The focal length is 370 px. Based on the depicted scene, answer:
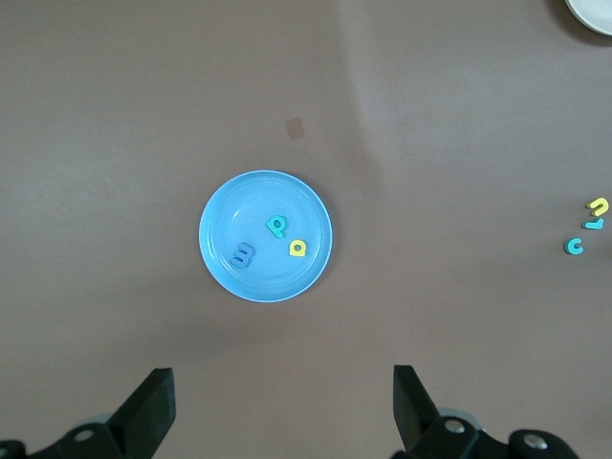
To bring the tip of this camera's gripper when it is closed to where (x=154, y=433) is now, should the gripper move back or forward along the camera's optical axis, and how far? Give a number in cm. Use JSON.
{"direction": "back", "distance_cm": 3.3}

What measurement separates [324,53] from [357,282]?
13.66 inches

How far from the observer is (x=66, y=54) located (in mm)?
545

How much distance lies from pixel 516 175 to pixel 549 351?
288 mm

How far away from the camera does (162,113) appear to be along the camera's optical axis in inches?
21.78

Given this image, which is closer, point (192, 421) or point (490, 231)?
point (490, 231)

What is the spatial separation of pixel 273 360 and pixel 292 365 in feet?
0.100

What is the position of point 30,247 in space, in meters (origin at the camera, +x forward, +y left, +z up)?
(0.581, 0.442, -0.021)

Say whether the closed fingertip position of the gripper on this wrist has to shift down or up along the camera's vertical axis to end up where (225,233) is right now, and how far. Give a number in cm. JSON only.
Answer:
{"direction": "up", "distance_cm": 6.2}

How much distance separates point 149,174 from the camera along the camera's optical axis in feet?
1.852

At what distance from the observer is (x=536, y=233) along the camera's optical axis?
22.32 inches

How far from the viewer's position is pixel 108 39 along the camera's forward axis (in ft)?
1.775

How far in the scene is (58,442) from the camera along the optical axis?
0.331ft

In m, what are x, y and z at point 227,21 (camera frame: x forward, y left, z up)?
(0.536, 0.119, 0.309)

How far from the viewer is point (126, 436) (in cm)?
11.3

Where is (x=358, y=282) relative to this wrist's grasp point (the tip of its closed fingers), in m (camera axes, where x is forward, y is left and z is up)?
(0.416, -0.087, -0.014)

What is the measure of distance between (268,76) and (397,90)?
0.191m

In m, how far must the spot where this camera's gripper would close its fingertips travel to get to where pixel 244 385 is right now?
0.487

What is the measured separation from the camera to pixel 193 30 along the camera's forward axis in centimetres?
53.8

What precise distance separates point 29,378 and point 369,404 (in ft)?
1.849

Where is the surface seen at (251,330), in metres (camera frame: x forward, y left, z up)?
(0.592, 0.091, -0.155)

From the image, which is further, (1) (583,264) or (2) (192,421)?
(2) (192,421)

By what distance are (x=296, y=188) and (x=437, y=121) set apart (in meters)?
0.232

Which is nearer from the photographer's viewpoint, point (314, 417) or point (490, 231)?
point (490, 231)

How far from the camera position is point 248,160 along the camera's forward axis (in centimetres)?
56.0
